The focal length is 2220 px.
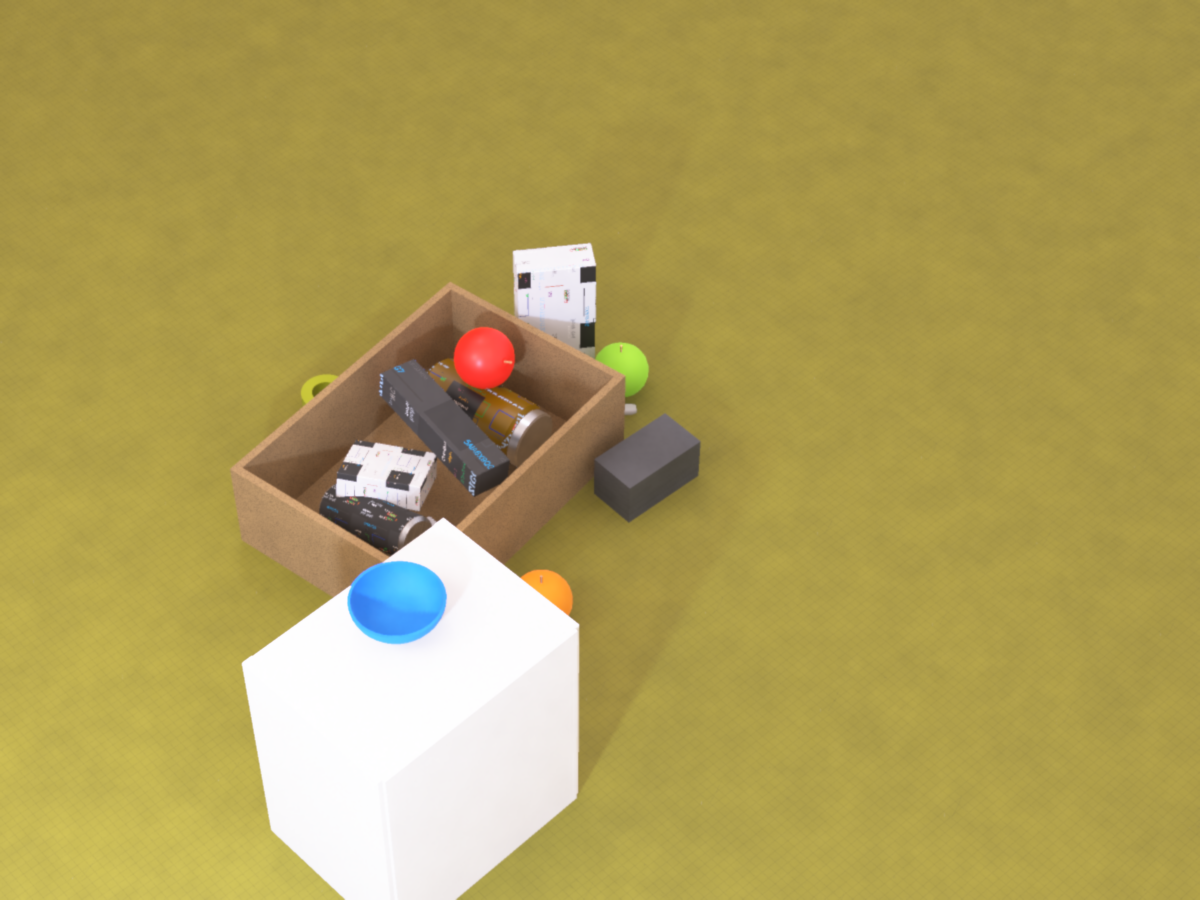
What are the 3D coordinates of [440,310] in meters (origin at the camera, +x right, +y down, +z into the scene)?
(-0.190, -0.166, 2.640)

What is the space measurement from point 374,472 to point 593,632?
11.79 inches

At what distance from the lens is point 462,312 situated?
2652mm

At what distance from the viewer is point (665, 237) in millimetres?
2885

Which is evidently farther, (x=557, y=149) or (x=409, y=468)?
(x=557, y=149)

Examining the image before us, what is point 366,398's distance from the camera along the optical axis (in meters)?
2.59

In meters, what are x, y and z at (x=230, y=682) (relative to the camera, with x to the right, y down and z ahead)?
(-0.398, 0.250, 2.388)

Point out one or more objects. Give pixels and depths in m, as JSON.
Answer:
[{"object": "box", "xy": [444, 427], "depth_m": 2.474}, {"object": "can", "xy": [373, 520], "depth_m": 2.425}]

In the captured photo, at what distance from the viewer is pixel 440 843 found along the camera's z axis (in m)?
2.12

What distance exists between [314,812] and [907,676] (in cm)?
67.2

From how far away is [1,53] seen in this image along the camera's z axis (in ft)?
10.28

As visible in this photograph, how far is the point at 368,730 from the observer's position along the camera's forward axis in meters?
2.01

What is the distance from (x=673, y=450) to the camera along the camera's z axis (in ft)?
8.36

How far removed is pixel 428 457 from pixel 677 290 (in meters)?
0.49

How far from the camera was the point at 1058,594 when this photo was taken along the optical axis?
2.48 metres

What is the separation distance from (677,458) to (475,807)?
569mm

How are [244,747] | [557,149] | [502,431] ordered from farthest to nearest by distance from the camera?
[557,149] > [502,431] > [244,747]

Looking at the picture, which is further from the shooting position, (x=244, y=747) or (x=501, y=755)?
(x=244, y=747)
